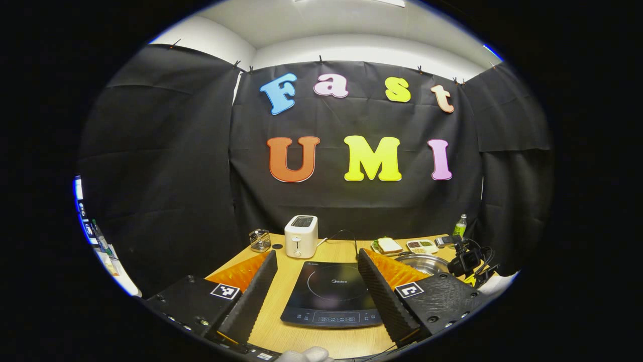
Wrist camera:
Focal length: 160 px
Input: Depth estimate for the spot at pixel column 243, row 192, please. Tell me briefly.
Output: 92.0 centimeters.
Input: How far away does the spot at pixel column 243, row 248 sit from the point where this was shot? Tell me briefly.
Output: Around 95.3 centimeters.
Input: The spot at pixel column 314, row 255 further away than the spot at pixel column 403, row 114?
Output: Nope.
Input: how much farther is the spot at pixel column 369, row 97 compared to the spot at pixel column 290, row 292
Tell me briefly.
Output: Approximately 43.7 centimeters.
